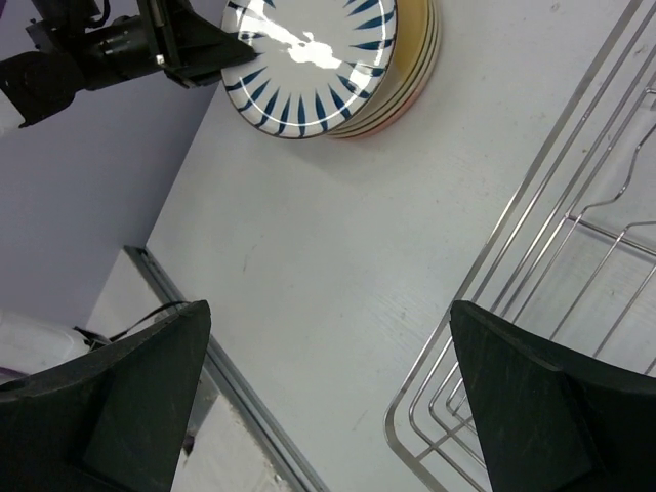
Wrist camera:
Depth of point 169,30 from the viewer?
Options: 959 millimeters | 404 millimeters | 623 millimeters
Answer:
404 millimeters
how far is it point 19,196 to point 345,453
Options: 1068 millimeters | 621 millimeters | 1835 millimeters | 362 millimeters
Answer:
621 millimeters
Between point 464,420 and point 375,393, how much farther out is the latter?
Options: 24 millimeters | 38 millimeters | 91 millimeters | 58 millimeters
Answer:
58 millimeters
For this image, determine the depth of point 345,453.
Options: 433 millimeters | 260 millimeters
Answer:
433 millimeters
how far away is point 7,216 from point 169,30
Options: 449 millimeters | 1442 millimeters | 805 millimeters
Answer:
449 millimeters
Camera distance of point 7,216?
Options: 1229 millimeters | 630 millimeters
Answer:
630 millimeters
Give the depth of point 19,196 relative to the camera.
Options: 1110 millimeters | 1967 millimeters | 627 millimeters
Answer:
627 millimeters
